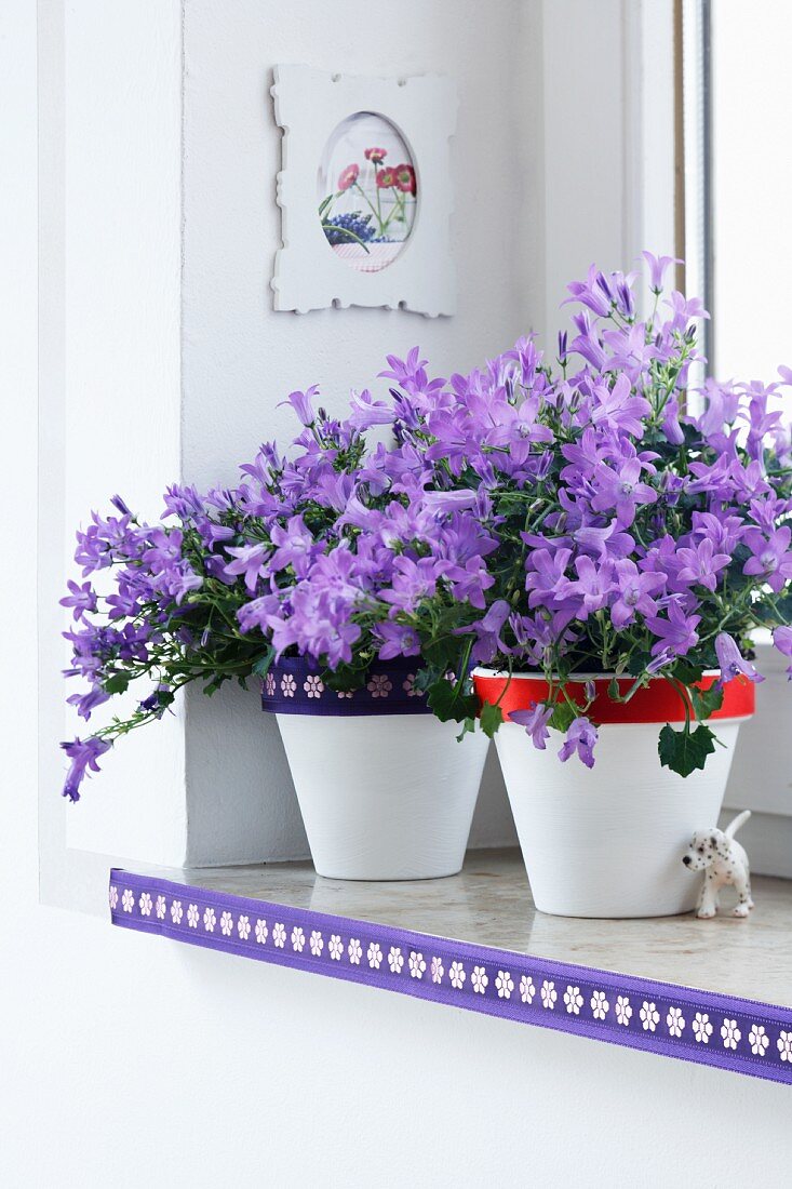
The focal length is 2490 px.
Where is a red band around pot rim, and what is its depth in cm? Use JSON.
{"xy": [609, 710], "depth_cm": 122.4}
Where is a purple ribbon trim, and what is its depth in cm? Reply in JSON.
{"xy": [327, 702], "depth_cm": 135.7}
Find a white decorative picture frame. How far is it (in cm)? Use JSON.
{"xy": [406, 209], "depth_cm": 151.6}
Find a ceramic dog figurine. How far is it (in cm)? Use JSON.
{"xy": [721, 867], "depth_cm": 124.6}
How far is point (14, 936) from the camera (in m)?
1.656
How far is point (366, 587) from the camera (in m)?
1.168
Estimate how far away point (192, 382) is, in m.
1.441
